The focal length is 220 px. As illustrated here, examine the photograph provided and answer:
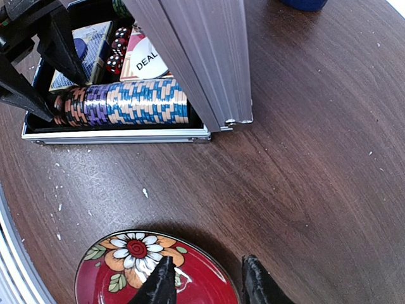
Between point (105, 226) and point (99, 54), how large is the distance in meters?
0.179

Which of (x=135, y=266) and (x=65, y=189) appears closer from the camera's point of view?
(x=135, y=266)

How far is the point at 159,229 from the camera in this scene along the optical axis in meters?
0.181

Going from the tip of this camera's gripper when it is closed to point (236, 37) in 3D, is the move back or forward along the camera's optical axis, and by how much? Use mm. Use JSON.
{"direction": "back", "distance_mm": 27}

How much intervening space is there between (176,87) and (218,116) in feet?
0.164

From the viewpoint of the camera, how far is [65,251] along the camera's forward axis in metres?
0.178

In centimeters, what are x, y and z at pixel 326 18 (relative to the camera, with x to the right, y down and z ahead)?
(16.4, -18.0, 22.2)

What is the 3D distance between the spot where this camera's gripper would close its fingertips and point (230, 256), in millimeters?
91

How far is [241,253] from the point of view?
6.78 inches

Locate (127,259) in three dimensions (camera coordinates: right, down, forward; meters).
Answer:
(-0.071, 0.098, 0.167)

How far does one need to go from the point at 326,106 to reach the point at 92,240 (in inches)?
10.79

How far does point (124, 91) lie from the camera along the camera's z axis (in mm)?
162

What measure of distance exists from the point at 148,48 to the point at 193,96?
113 millimetres

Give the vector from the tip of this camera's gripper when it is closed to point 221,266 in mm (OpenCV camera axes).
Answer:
(11, 38, 63)

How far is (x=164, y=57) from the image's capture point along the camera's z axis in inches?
2.78

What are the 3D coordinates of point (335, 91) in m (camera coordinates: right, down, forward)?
(0.141, -0.064, 0.198)

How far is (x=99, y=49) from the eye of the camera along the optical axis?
0.196 meters

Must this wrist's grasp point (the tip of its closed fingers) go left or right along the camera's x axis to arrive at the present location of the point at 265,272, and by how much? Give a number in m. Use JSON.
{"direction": "right", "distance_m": 0.022}

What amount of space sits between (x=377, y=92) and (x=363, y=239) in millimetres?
170

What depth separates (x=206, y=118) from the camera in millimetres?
130

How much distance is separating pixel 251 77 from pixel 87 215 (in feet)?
0.711

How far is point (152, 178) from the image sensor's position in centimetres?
19.1

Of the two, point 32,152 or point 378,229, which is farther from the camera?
point 32,152

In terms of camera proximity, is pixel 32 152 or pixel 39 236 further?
pixel 32 152

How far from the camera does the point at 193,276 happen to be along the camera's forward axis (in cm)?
16.2
